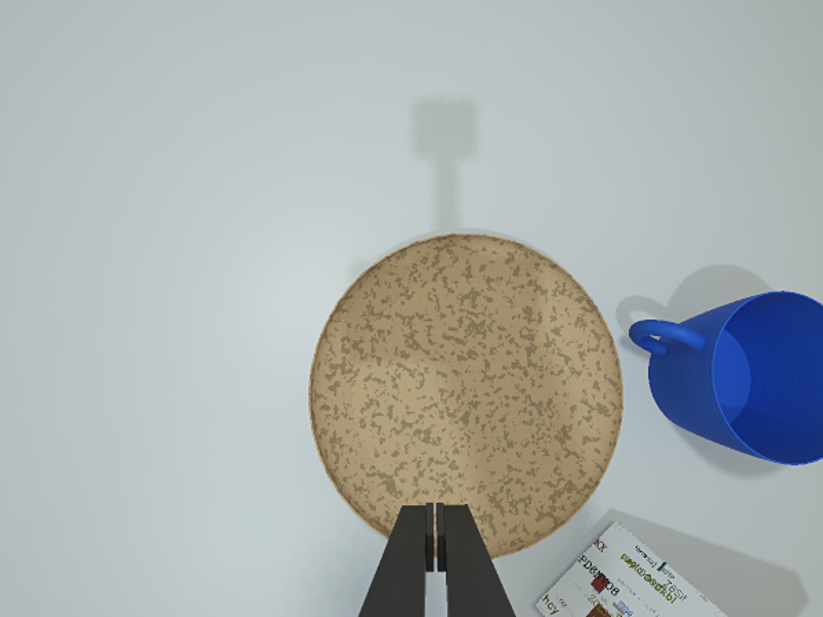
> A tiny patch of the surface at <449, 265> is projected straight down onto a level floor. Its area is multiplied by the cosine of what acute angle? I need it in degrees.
27°
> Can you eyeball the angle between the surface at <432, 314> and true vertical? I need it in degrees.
90°
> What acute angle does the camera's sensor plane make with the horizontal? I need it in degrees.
10°
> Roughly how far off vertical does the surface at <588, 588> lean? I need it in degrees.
36°
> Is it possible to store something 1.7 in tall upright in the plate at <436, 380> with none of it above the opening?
no
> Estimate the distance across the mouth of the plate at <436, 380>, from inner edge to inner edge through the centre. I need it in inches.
7.8 in
